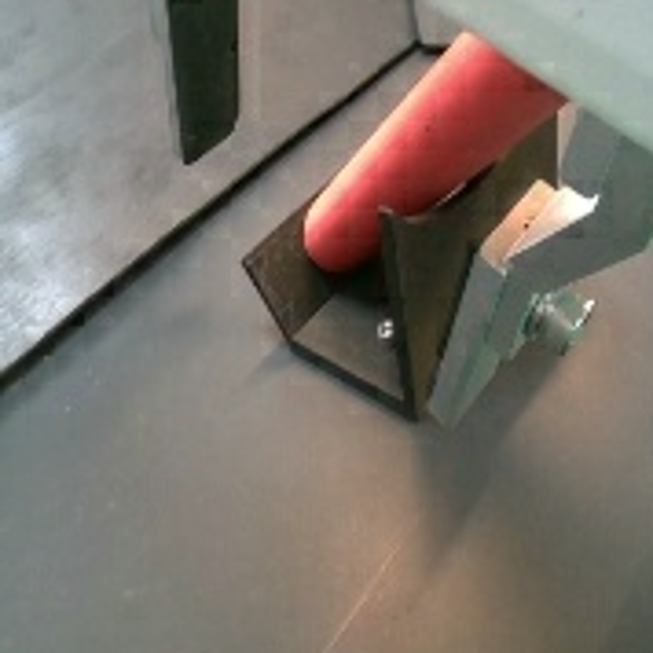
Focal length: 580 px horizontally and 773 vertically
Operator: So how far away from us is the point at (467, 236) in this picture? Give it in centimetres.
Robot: The depth is 24.2 centimetres.
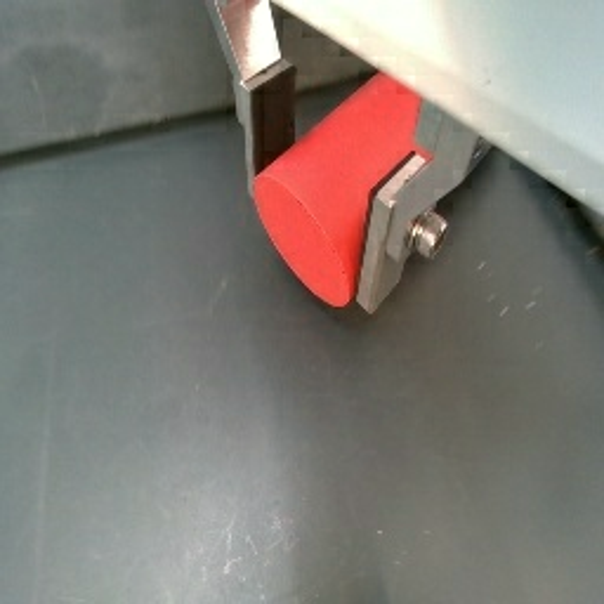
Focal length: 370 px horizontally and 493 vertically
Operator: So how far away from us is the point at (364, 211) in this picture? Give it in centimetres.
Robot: The depth is 13.5 centimetres.
